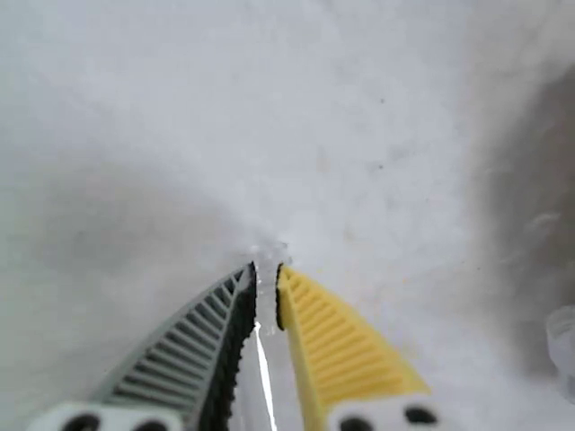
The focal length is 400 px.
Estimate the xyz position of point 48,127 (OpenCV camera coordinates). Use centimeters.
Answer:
(-6.9, -2.6, 11.8)

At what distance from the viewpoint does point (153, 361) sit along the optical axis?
89 mm

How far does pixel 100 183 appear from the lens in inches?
4.95

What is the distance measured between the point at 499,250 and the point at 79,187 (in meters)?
0.141

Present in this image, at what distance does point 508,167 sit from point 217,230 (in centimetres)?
9.5

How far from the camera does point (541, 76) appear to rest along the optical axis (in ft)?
0.386

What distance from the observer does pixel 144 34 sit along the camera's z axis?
10.8cm

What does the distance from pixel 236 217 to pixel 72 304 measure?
69 mm

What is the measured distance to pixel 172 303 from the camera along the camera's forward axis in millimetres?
146

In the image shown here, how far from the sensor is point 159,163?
0.405 feet

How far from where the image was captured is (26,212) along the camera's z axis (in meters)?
0.129

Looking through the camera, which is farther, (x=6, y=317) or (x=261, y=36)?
(x=6, y=317)

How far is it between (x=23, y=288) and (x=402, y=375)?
129mm

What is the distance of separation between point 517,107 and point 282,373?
0.404 ft

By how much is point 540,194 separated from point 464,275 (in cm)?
3.7

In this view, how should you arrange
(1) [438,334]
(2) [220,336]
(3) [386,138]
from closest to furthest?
(2) [220,336], (3) [386,138], (1) [438,334]

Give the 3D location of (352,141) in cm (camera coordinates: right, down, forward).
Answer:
(2.0, -2.3, 12.3)

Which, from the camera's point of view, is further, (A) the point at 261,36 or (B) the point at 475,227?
(B) the point at 475,227

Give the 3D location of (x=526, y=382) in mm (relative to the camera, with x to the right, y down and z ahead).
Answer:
(103, 71, 175)

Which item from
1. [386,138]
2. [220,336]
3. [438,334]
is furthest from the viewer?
[438,334]

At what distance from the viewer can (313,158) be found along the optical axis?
0.125m

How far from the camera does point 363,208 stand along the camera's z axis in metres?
0.133
